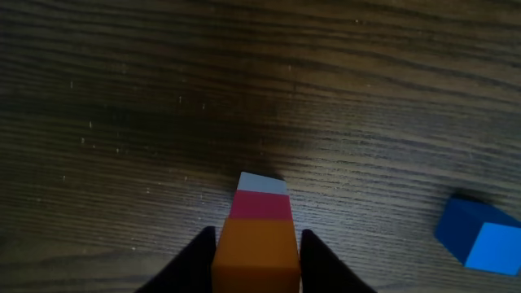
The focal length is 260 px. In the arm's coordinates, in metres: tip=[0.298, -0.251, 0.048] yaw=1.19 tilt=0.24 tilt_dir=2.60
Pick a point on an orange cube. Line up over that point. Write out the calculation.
Orange cube: at (254, 264)
Spot straight below the gripper: (255, 244)
Offset right in the picture ≈ 0.000 m
Offset up in the picture ≈ 0.006 m (as if seen from straight overhead; perspective puts the point's pixel below the landing spot)
Picture right, in the arm's axes = (cos(yaw), sin(yaw)) = (cos(1.19), sin(1.19)) = (0.372, 0.928)
Picture up, in the arm's axes = (-sin(yaw), cos(yaw)) = (-0.928, 0.372)
Move = offset right × picture right + offset up × picture up = 0.000 × (0.372, 0.928) + 0.006 × (-0.928, 0.372) = (-0.006, 0.002) m
Target = tip + move = (0.298, -0.251) + (-0.006, 0.002) = (0.292, -0.249) m
Distance to move = √((-0.006)² + 0.002²) = 0.006 m
Lined up to begin with (within 0.02 m)? 0.006 < 0.02, so yes
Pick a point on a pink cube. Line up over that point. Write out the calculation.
Pink cube: at (260, 206)
Spot straight below the gripper: (255, 244)
Offset right in the picture ≈ 0.002 m
Offset up in the picture ≈ 0.008 m
Picture right, in the arm's axes = (cos(yaw), sin(yaw)) = (cos(1.19), sin(1.19)) = (0.372, 0.928)
Picture up, in the arm's axes = (-sin(yaw), cos(yaw)) = (-0.928, 0.372)
Move = offset right × picture right + offset up × picture up = 0.002 × (0.372, 0.928) + 0.008 × (-0.928, 0.372) = (-0.007, 0.005) m
Target = tip + move = (0.298, -0.251) + (-0.007, 0.005) = (0.291, -0.246) m
Distance to move = √((-0.007)² + 0.005²) = 0.009 m
Lined up to begin with (within 0.02 m)? 0.009 < 0.02, so yes
